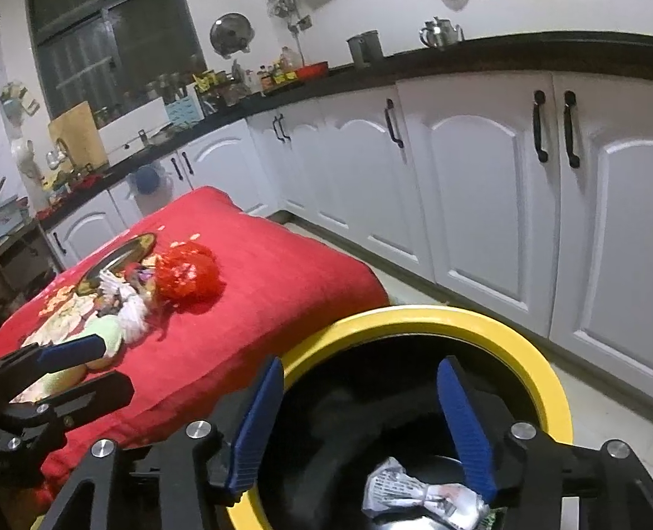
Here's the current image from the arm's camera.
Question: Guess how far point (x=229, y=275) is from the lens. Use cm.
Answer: 38.0cm

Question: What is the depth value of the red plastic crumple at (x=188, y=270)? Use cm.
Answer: 33.3cm

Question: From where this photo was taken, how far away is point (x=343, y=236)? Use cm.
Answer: 138.9cm

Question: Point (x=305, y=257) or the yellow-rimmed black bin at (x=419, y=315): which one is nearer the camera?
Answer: the yellow-rimmed black bin at (x=419, y=315)

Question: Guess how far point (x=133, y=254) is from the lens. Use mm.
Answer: 541mm

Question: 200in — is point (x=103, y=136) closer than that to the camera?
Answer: yes

